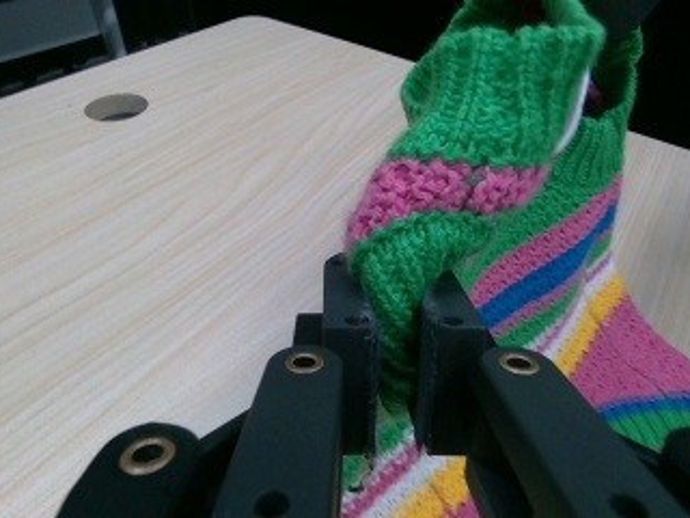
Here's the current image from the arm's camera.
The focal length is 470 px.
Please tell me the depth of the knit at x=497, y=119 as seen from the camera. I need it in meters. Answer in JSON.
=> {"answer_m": 0.090}
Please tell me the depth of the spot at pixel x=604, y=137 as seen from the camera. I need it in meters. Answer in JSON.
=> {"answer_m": 0.156}
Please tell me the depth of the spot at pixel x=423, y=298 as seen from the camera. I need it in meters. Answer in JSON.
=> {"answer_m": 0.088}
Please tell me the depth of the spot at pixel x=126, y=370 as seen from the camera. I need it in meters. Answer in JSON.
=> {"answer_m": 0.212}
